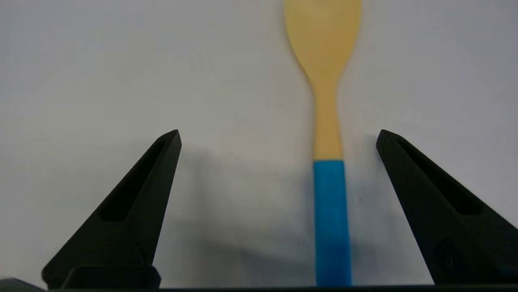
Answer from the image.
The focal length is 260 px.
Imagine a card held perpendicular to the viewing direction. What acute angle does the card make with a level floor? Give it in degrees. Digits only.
15
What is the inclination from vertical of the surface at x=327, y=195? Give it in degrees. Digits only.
82
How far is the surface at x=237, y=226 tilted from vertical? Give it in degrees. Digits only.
90
